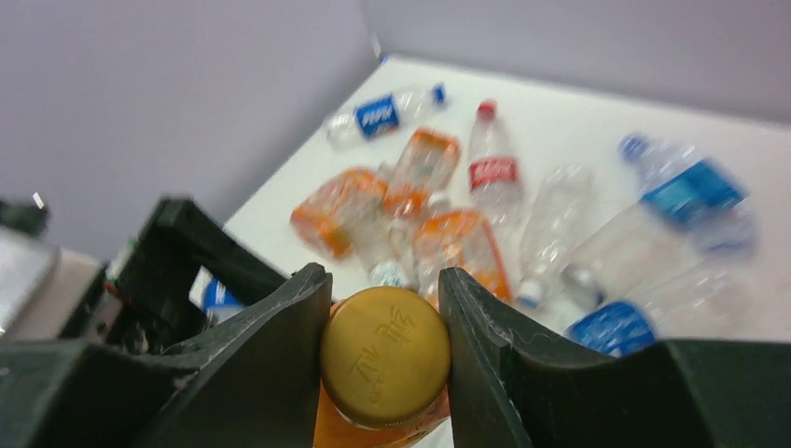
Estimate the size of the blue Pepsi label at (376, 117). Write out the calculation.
True size: about 7.3 cm
Opposite edges: (358, 125), (396, 110)
Size in pixels = sqrt((396 - 358)^2 + (125 - 110)^2) = 41 px
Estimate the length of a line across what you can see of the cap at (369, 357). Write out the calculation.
True size: about 3.5 cm
Opposite edges: (320, 357), (450, 357)
Size in pixels = 450 - 320 = 130 px
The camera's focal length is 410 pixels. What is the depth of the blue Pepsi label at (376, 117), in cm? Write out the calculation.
Depth = focal length * true size / size in pixels = 410 * 7.3 / 41 = 73.0 cm
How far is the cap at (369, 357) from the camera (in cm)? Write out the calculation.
Depth = focal length * true size / size in pixels = 410 * 3.5 / 130 = 11.0 cm
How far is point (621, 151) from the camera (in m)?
0.568
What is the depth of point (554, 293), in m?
0.500
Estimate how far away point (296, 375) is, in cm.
9.5
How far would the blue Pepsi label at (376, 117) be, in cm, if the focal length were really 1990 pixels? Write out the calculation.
Depth = focal length * true size / size in pixels = 1990 * 7.3 / 41 = 354.3 cm
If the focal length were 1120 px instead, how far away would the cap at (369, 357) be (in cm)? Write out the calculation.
Depth = focal length * true size / size in pixels = 1120 * 3.5 / 130 = 30.2 cm
